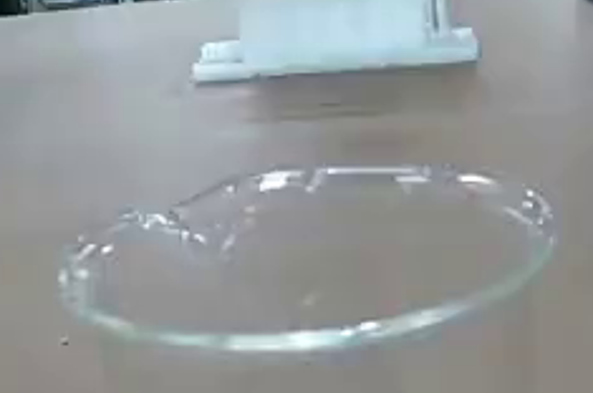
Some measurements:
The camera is 15.2 centimetres above the table.
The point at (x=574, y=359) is 0.0 centimetres above the table.
